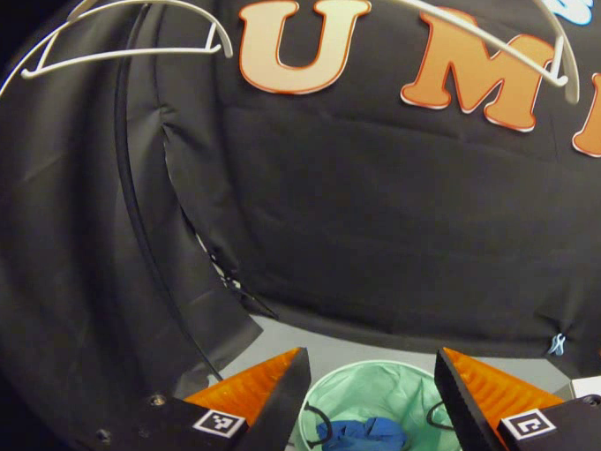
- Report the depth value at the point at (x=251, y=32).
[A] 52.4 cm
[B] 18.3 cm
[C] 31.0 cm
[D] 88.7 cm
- A
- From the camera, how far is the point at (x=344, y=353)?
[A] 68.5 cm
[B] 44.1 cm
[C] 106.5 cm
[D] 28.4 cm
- C
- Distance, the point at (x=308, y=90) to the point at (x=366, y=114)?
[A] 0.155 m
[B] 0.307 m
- A
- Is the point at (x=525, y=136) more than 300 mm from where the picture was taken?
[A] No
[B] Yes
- B
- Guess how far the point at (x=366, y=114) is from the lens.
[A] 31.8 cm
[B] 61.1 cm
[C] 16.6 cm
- B
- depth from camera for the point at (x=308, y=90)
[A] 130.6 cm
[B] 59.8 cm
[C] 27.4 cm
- B
